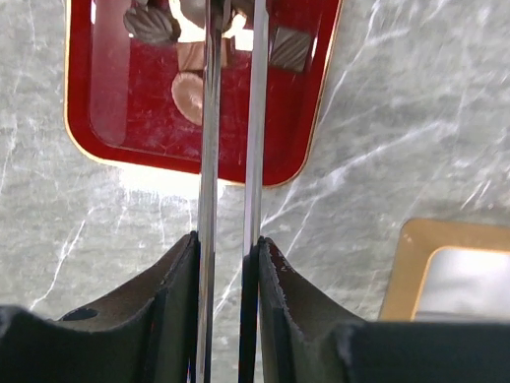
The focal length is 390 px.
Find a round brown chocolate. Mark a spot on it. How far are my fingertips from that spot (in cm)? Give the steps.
Where the fingertips would meet: pixel (229, 244), depth ≈ 14.9 cm
Round brown chocolate: pixel (188, 83), depth ≈ 24.8 cm
Forward = object depth − fingertip depth = 24.8 − 14.9 = 9.9 cm
Right of the fingertips ≈ -3.0 cm
Down from the fingertips ≈ -9.2 cm
Distance = √(forward² + right² + down²) = √(9.9² + (-3.0)² + (-9.2)²) = 13.8 cm
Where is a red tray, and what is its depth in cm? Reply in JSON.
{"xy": [122, 116], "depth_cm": 27.5}
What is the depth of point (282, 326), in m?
0.067
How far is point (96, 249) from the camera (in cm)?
31.3
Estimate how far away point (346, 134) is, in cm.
27.8
